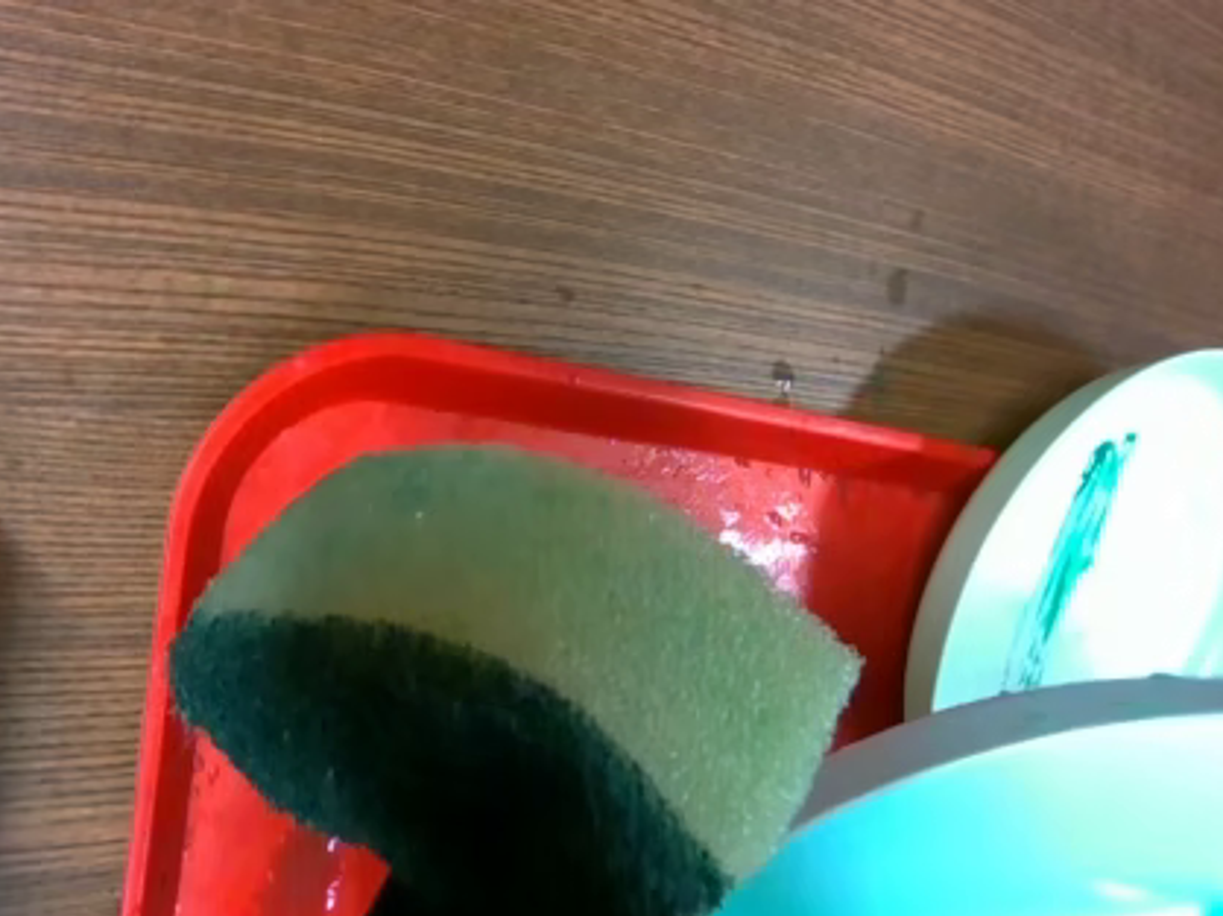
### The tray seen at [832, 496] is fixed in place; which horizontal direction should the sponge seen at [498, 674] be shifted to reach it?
Right

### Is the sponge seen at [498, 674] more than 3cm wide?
Yes

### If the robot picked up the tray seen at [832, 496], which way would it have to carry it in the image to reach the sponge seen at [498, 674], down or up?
Down

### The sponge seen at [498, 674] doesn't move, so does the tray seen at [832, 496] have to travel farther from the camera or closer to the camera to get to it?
Closer

